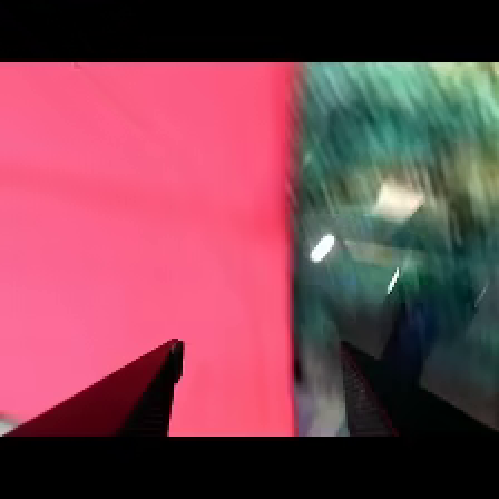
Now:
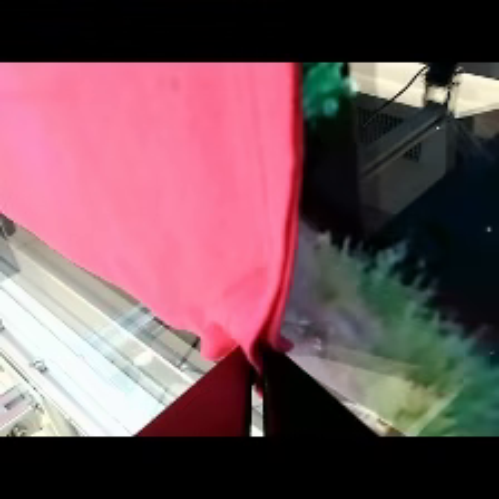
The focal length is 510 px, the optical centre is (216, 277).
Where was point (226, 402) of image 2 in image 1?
on the gripper
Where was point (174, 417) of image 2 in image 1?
on the gripper
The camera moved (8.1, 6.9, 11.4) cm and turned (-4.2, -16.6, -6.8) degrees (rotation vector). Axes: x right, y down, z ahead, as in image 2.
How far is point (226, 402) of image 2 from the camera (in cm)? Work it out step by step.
Match in image 1: it moves with the camera, so can't triangulate
Estimated depth ≈ 11.8 cm
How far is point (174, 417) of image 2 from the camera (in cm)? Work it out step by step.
Match in image 1: it moves with the camera, so can't triangulate
Estimated depth ≈ 11.1 cm
